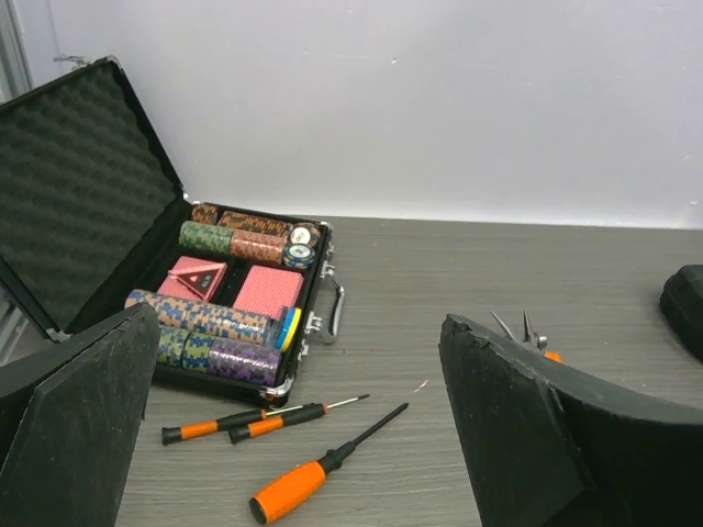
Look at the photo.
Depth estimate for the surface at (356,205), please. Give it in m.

In camera coordinates, the surface at (356,205) has a depth of 0.775 metres.

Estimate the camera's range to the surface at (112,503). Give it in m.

Seen from the camera, the surface at (112,503) lies at a depth of 0.110 metres.

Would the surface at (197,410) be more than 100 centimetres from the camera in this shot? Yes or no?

No.

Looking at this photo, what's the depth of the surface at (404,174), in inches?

Relative to the camera, the surface at (404,174) sits at a depth of 29.6 inches.

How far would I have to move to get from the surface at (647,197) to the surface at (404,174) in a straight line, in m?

The vector from the surface at (647,197) to the surface at (404,174) has a length of 0.432 metres.

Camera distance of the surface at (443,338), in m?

The surface at (443,338) lies at roughly 0.149 metres from the camera.

